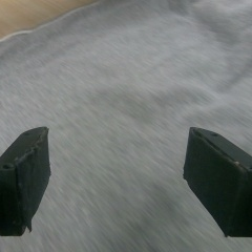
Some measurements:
* **camera range to the grey fabric at (x=126, y=79):** 19.4cm.
* **point (x=77, y=175) depth estimate:** 14.0cm.
* **closer to camera (point (x=243, y=106) vs point (x=224, y=199)):** Point (x=224, y=199).
* **the grey fabric at (x=126, y=79) / point (x=224, y=199) distance:** 13.4cm.
* **measured distance point (x=168, y=161) to point (x=219, y=185):** 6.7cm.
* **sensor-to-point (x=216, y=146) distance:** 8.6cm.
* **point (x=168, y=161) or point (x=219, y=185) farther away:** Point (x=168, y=161).
* **point (x=58, y=35)–point (x=77, y=175) distance:** 16.0cm.
